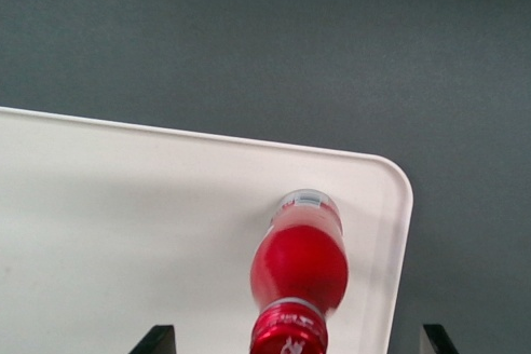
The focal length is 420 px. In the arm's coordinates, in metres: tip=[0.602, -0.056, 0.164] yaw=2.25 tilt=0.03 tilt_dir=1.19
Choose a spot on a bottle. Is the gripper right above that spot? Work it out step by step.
Bottle: at (296, 273)
Spot straight below the gripper: (294, 332)
Gap right in the image: about 0.000 m
Gap up in the image: about 0.013 m
Image right, in the arm's axes = (cos(yaw), sin(yaw)) = (cos(2.25), sin(2.25)) = (-0.628, 0.778)
Image up, in the arm's axes = (-sin(yaw), cos(yaw)) = (-0.778, -0.628)
Move = gap right * image right + gap up * image up = 0.000 * (-0.628, 0.778) + 0.013 * (-0.778, -0.628) = (-0.010, -0.008) m
New position = tip + move = (0.602, -0.056) + (-0.010, -0.008) = (0.592, -0.064) m
Distance to move = sqrt((-0.010)^2 + (-0.008)^2) = 0.013 m
Lined up (within 0.02 m)? 0.013 < 0.02, so yes
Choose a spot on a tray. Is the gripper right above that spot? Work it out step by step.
Tray: at (99, 210)
Spot straight below the gripper: (294, 332)
Gap right in the image: about -0.160 m
Gap up in the image: about 0.014 m
Image right, in the arm's axes = (cos(yaw), sin(yaw)) = (cos(2.25), sin(2.25)) = (-0.628, 0.778)
Image up, in the arm's axes = (-sin(yaw), cos(yaw)) = (-0.778, -0.628)
Move = gap right * image right + gap up * image up = -0.160 * (-0.628, 0.778) + 0.014 * (-0.778, -0.628) = (0.090, -0.133) m
New position = tip + move = (0.602, -0.056) + (0.090, -0.133) = (0.692, -0.189) m
Distance to move = sqrt(0.090^2 + (-0.133)^2) = 0.161 m
Lined up (within 0.02 m)? 0.161 >= 0.02, so no
